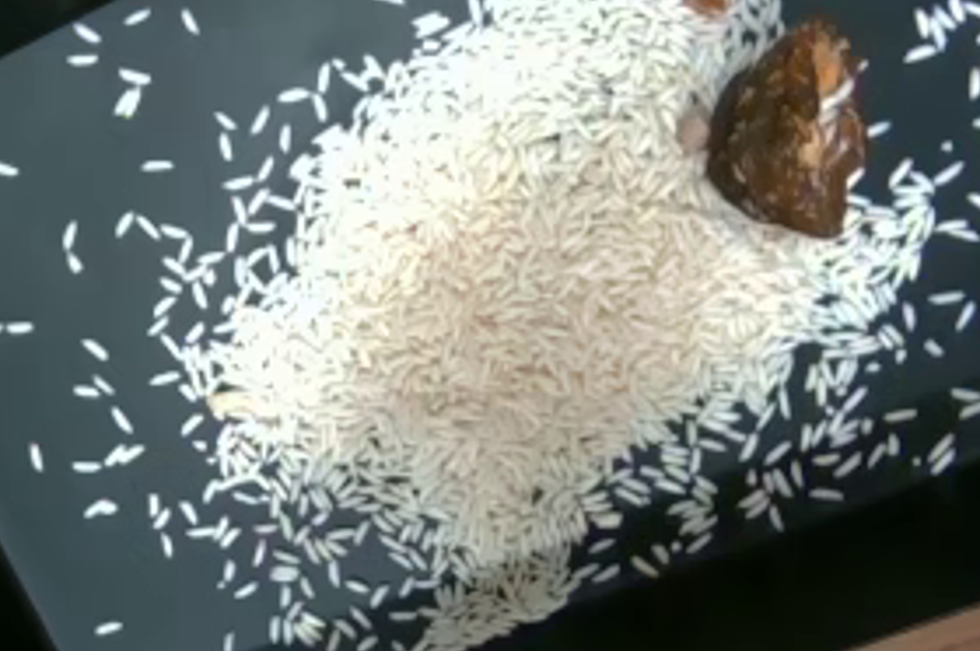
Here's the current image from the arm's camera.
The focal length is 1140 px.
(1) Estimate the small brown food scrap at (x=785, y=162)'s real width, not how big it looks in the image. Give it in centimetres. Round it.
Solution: about 3 centimetres
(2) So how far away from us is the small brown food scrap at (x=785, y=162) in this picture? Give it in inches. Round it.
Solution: about 8 inches
